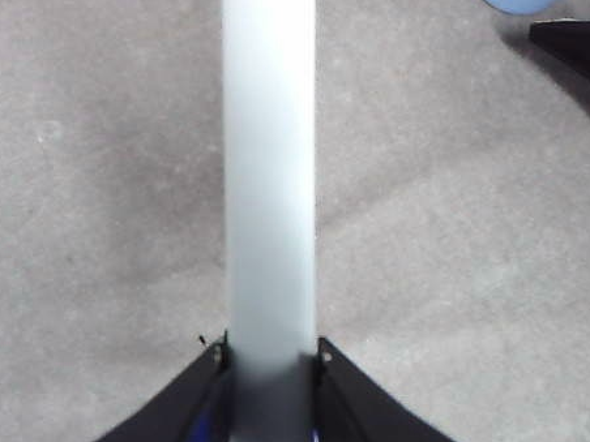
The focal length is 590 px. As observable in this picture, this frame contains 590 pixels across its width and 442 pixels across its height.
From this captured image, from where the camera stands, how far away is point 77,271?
296 millimetres

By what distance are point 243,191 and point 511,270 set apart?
242mm

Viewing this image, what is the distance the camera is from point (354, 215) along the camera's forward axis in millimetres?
319

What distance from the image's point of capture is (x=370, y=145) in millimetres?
332

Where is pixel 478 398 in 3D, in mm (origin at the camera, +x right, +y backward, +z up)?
(91, -297, -88)

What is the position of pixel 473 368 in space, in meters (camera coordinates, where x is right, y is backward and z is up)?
(0.090, -0.301, -0.074)

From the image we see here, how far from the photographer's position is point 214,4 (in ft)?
1.146

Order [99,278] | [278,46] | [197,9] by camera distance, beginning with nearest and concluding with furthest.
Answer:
1. [278,46]
2. [99,278]
3. [197,9]

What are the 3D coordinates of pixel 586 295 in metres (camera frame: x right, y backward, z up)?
(0.153, -0.318, -0.039)

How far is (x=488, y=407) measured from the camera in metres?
0.296

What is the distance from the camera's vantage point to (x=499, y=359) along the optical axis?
11.96 inches

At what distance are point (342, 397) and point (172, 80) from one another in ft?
0.879

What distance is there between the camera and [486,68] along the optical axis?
0.353 meters

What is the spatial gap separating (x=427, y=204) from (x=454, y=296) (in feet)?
0.170

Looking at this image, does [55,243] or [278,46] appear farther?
[55,243]

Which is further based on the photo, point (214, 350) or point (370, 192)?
point (370, 192)

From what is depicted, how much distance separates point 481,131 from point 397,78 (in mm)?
56

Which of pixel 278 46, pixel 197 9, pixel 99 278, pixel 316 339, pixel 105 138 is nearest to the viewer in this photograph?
pixel 278 46

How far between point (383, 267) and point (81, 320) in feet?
0.509

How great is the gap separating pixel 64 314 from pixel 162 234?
0.062m

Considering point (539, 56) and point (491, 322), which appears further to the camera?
point (539, 56)

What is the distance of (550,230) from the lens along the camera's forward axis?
0.327m

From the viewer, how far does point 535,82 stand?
0.353 m
